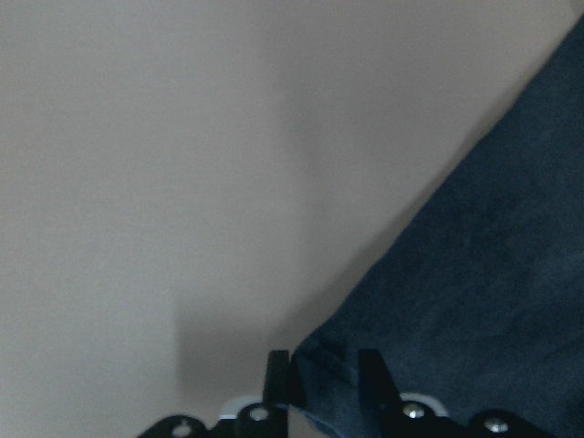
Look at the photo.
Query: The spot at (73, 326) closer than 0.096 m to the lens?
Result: No
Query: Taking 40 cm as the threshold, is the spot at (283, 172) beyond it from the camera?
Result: No
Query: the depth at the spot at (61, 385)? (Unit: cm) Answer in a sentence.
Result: The camera is separated from the spot at (61, 385) by 14.9 cm.
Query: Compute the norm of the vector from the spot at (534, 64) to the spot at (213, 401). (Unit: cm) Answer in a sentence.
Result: The actual distance between the spot at (534, 64) and the spot at (213, 401) is close to 20.1 cm.
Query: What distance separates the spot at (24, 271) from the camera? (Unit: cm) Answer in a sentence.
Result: The spot at (24, 271) has a depth from the camera of 15.4 cm.
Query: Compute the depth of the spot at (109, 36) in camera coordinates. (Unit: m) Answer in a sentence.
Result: The spot at (109, 36) appears at a camera distance of 0.173 m.
